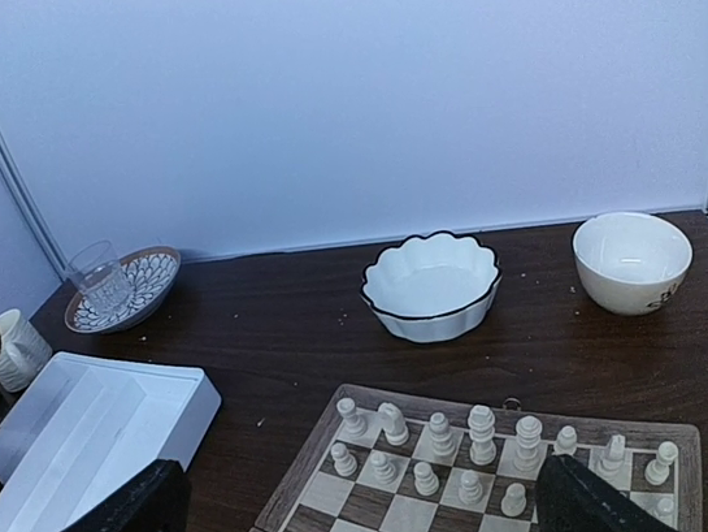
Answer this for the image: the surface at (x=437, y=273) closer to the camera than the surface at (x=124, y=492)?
No

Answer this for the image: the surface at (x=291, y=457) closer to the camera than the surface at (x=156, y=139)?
Yes

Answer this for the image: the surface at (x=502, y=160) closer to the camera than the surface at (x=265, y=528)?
No

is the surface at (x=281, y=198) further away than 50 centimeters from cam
Yes

